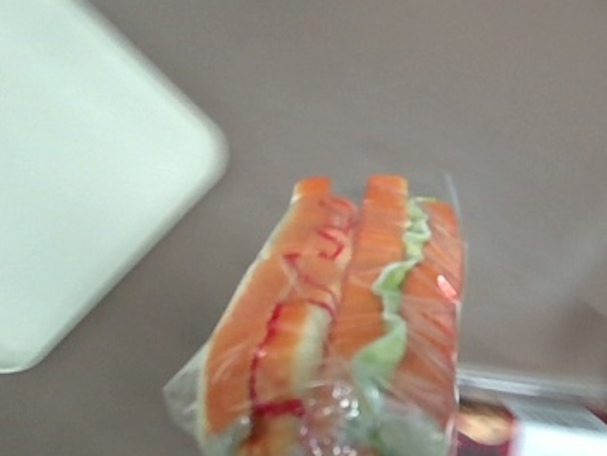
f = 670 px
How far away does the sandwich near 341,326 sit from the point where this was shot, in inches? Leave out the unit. 5.3
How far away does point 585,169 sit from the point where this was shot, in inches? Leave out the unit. 21.4
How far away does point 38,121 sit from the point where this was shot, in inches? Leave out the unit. 22.9
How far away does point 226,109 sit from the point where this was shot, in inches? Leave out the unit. 22.5
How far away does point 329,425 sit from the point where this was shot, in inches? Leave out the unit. 4.6
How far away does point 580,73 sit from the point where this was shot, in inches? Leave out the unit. 21.7
